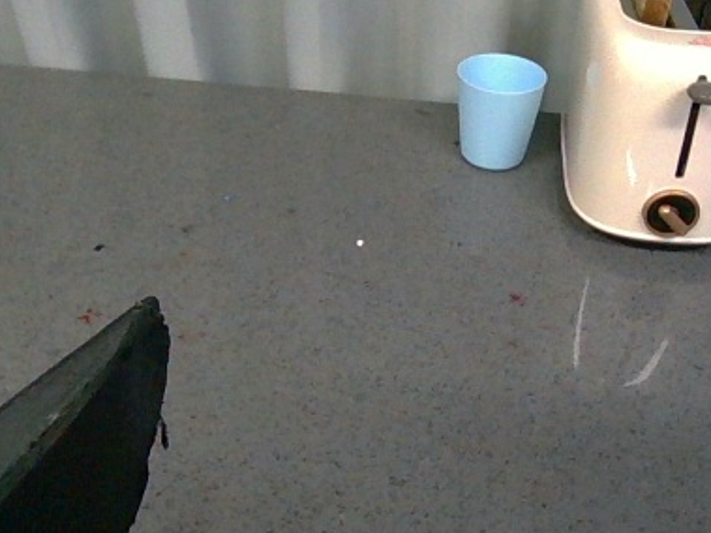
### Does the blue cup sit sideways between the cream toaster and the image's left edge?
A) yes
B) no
A

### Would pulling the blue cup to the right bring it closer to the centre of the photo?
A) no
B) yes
A

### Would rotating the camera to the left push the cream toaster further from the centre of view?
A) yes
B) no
A

